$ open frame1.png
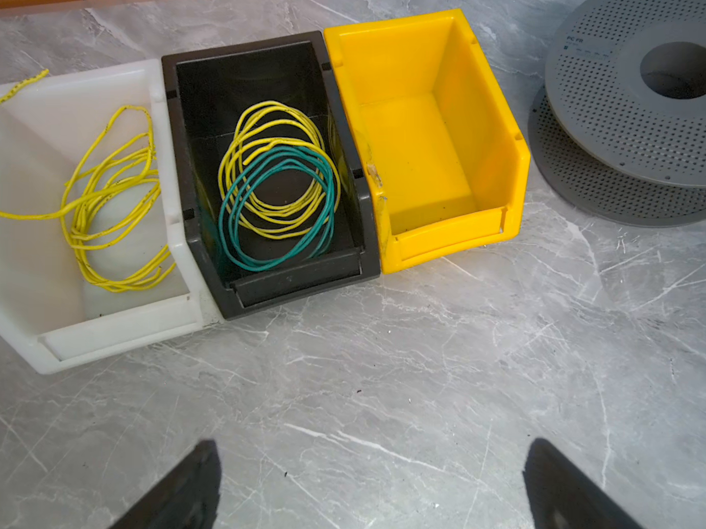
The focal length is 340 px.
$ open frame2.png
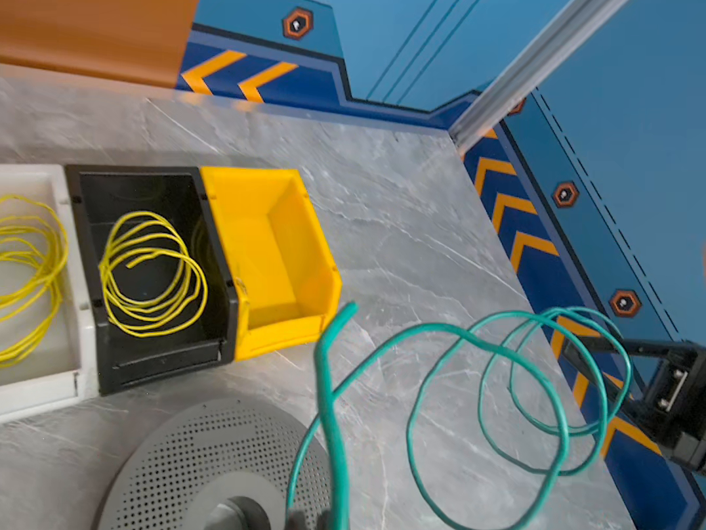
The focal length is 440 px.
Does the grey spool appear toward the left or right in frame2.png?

Left.

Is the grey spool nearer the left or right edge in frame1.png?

Right.

